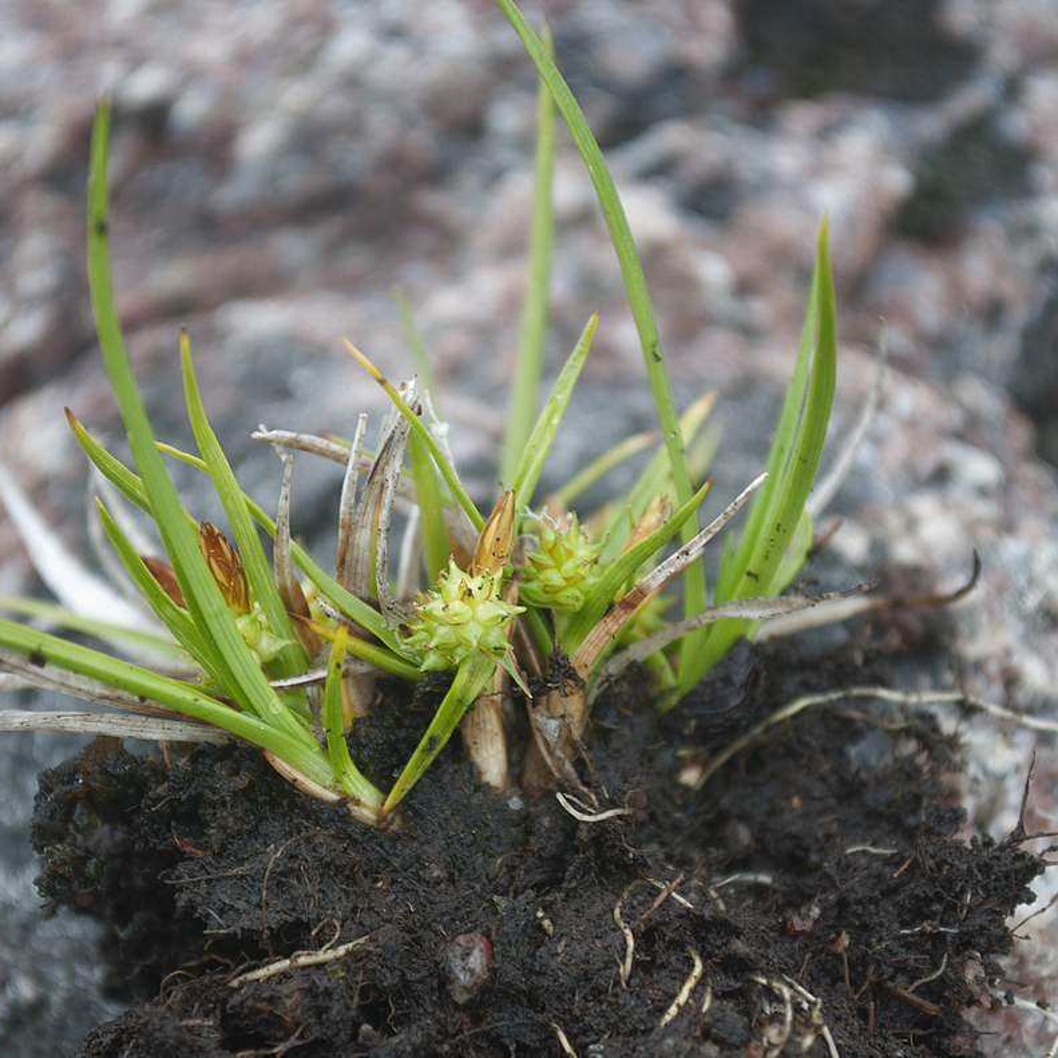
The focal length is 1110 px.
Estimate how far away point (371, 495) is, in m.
0.100
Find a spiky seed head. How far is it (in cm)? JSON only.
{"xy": [460, 619], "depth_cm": 9.0}
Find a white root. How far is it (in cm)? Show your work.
Position in the image: (297, 962)
Opposite edges: (230, 983), (367, 940)
Size in the image = sqrt((367 - 230)^2 + (983 - 940)^2) = 144 px
Physical size ≈ 1.2 cm
Depth = focal length * physical size / size in the image = 1110 * 1.2 / 144 = 9.2 cm
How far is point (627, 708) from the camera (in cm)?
11.0
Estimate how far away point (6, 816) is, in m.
0.133
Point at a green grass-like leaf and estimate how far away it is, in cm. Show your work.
Position in the image: (159, 480)
Opposite edges: (96, 110), (323, 784)
Size in the image = sqrt((323 - 96)^2 + (784 - 110)^2) = 711 px
Physical size ≈ 5.5 cm
Depth = focal length * physical size / size in the image = 1110 * 5.5 / 711 = 8.6 cm
